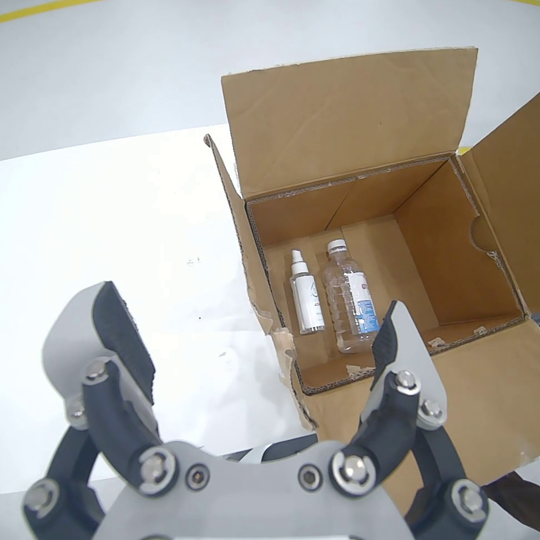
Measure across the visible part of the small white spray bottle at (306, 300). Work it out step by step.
True span ~ 13.7 cm
Edges: (296, 249), (313, 332)
Span in pixels = sqrt((313 - 296)**2 + (332 - 249)**2) = 85 px
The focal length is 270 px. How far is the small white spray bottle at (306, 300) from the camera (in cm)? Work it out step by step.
Distance = focal length * true span / span in pixels = 270 * 13.7 / 85 = 43.5 cm
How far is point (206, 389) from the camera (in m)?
0.420
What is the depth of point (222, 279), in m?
0.460
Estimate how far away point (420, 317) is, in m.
0.457
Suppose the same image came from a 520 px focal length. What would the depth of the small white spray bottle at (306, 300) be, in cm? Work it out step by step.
Distance = focal length * true span / span in pixels = 520 * 13.7 / 85 = 83.8 cm
